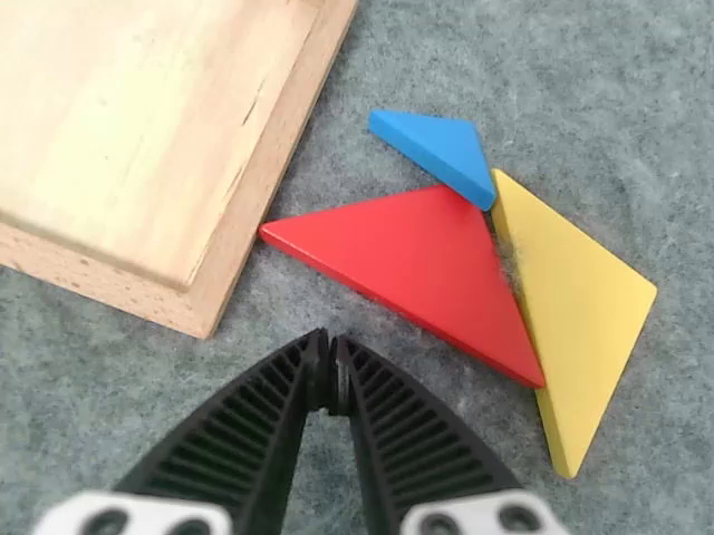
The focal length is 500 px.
Question: Give the 3D distance separating pixel 41,137 and pixel 69,485.
Answer: Pixel 69,485 lies at a distance from pixel 41,137 of about 9.3 cm.

Question: I want to know how far pixel 434,360 is from the camera.
Answer: Pixel 434,360 appears at a camera distance of 15.5 cm.

Question: Is pixel 551,206 more than 10 cm from where the picture was taken?
Answer: Yes

